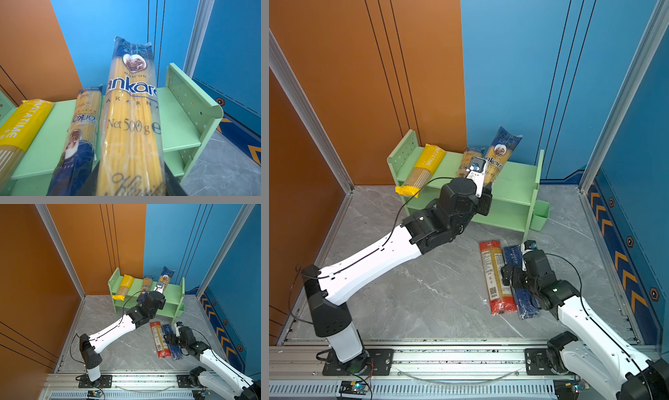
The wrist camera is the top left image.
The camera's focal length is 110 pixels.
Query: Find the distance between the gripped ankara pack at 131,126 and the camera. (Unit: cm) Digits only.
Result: 8.0
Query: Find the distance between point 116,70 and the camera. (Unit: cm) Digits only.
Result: 12.4
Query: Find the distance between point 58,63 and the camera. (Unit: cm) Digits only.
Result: 40.0
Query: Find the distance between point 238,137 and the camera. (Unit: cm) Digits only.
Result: 51.4
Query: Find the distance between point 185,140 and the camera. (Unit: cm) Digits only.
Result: 22.8
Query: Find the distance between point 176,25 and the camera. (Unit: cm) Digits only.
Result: 49.8
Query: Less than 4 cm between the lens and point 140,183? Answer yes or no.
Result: no
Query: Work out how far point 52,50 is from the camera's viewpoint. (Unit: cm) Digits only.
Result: 37.1
